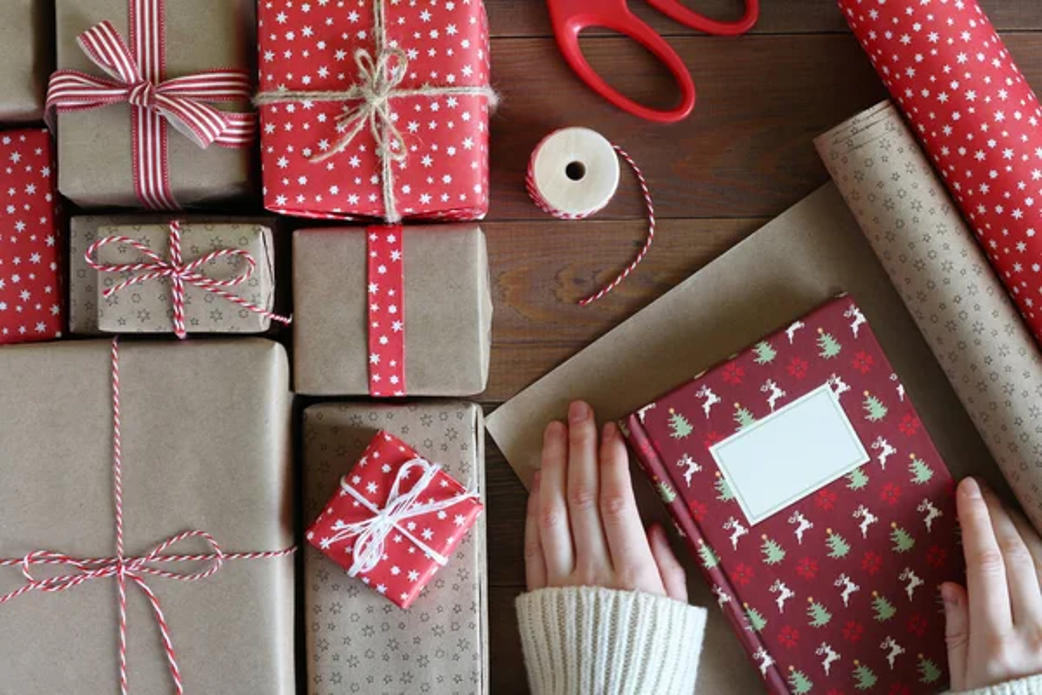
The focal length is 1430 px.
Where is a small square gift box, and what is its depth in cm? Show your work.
Position in the image: (391, 311)
Edges: (294, 313), (490, 308)
Span in the image = sqrt((490 - 294)**2 + (313 - 308)**2) = 196 px
Real span ~ 13.6 cm
Depth = focal length * real span / span in the image = 1430 * 13.6 / 196 = 99.2 cm
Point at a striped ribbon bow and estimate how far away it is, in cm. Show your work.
Position in the image: (153, 98)
Edges: (77, 42), (244, 146)
Span in the image = sqrt((244 - 77)**2 + (146 - 42)**2) = 197 px
Real span ~ 13.4 cm
Depth = focal length * real span / span in the image = 1430 * 13.4 / 197 = 97.3 cm
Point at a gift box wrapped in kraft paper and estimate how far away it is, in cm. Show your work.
Position in the image: (148, 261)
Edges: (70, 273), (275, 275)
Span in the image = sqrt((275 - 70)**2 + (275 - 273)**2) = 205 px
Real span ~ 14.0 cm
Depth = focal length * real span / span in the image = 1430 * 14.0 / 205 = 97.7 cm
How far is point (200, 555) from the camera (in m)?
0.976
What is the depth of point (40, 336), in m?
1.013
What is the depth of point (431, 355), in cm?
99.0
